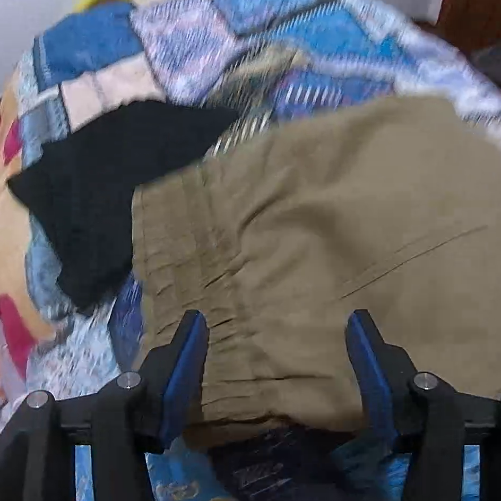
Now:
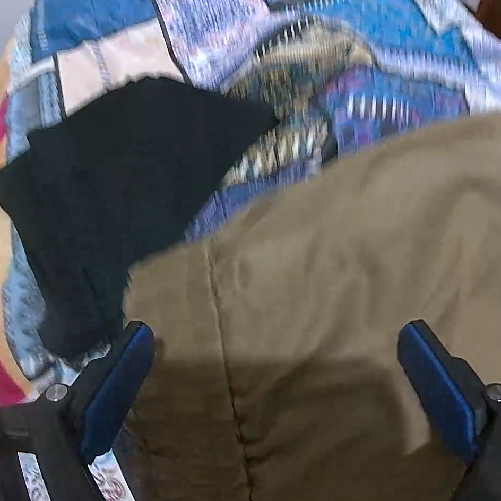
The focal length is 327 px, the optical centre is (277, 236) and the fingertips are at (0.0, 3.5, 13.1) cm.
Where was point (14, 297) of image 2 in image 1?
[34, 264]
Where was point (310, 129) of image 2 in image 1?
[260, 117]
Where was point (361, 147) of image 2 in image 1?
[296, 121]
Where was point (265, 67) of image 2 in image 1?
[230, 81]
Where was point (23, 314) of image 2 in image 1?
[43, 276]
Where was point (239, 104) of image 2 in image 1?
[211, 110]
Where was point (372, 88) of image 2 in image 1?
[306, 84]
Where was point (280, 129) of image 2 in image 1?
[240, 121]
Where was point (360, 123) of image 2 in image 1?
[296, 107]
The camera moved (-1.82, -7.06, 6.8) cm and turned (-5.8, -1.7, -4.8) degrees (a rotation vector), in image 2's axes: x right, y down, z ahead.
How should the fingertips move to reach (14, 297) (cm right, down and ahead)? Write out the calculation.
In image 1: (34, 264)
Lens distortion: too large to triangulate
Depth ≈ 20.3 cm
Right of the camera ≈ -22.0 cm
Down from the camera ≈ 5.1 cm
From the fingertips = (right, down, depth) − fingertips = (-22.0, 5.1, 20.3) − (0.0, 3.5, 13.1) = (-22.0, 1.6, 7.2) cm
Between the fingers? no
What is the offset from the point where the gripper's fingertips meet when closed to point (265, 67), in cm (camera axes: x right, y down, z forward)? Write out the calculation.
In image 1: (230, 81)
Lens distortion: too large to triangulate
Depth ≈ 29.5 cm
Right of the camera ≈ -1.2 cm
Down from the camera ≈ -16.9 cm
From the fingertips = (right, down, depth) − fingertips = (-1.2, -16.9, 29.5) − (0.0, 3.5, 13.1) = (-1.2, -20.4, 16.4) cm
Between the fingers? no
